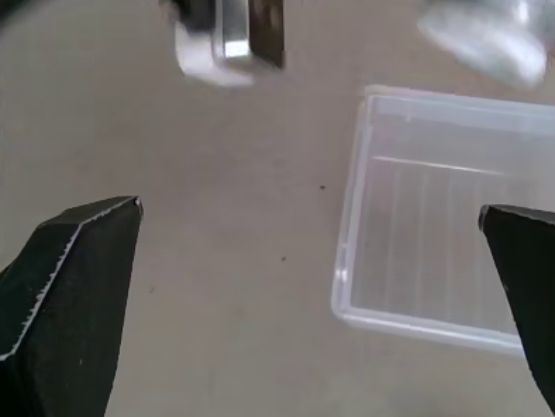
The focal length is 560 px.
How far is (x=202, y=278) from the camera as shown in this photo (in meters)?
0.261

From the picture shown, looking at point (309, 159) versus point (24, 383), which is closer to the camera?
point (24, 383)

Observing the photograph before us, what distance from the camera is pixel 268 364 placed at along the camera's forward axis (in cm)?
24.1

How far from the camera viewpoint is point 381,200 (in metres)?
0.280

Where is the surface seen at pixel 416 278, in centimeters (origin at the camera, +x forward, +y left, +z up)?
(25.7, -6.3, -3.1)

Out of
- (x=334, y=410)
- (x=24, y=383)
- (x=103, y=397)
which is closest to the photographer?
(x=24, y=383)

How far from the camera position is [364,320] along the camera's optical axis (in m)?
0.248

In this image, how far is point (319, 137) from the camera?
30.1 cm

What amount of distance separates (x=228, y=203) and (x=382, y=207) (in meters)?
0.077

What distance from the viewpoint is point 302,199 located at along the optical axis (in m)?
0.282

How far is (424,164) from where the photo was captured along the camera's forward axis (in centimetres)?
29.0

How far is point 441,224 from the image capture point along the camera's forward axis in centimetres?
27.2

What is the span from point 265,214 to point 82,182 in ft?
0.317

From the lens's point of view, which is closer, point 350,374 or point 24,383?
point 24,383

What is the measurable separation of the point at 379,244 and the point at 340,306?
0.037 meters

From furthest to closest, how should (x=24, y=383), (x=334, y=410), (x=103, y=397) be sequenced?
(x=334, y=410) → (x=103, y=397) → (x=24, y=383)

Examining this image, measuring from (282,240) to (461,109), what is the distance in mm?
109

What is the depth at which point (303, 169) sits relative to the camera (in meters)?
0.291

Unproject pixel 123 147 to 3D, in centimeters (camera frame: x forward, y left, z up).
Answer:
(29.8, 8.4, 3.3)

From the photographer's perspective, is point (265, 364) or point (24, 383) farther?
point (265, 364)

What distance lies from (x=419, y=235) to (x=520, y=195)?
59mm

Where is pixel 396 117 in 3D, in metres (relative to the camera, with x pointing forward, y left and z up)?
(0.302, -0.065, 0.050)

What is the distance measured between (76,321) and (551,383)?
6.9 cm
